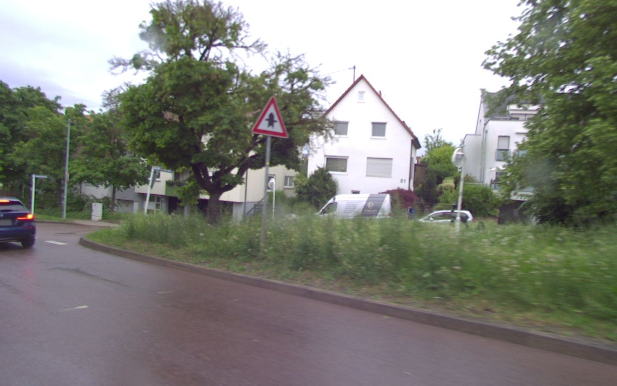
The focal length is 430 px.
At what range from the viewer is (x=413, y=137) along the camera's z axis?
105 ft

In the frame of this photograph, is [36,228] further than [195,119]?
Yes

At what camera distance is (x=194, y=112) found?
10.7 m

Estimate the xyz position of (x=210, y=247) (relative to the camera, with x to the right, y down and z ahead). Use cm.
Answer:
(-209, 114, 924)

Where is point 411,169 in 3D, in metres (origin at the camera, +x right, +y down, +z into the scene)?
(8.26, -1.79, 33.54)

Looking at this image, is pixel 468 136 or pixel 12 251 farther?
pixel 468 136

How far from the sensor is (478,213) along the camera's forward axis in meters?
29.8

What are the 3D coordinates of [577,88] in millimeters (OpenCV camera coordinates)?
(8174, -3080, 12590)

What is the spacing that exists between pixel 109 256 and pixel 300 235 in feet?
18.7

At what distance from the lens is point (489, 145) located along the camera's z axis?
125ft

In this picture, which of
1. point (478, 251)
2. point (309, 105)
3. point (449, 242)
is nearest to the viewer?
point (478, 251)

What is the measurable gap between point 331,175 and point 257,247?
26.0 m

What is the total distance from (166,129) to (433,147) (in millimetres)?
46380

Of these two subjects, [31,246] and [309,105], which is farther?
[31,246]

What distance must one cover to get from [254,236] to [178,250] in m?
2.38

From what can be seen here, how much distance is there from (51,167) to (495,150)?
37.2 meters

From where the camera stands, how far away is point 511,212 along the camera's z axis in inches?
1490

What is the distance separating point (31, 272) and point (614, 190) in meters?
19.8

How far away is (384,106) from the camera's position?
32.8m

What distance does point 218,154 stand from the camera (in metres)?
11.2

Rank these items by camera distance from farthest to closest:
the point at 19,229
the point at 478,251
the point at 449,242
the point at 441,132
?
the point at 441,132 → the point at 19,229 → the point at 449,242 → the point at 478,251

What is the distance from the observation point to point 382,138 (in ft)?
109

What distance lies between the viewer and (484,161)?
40.6 m
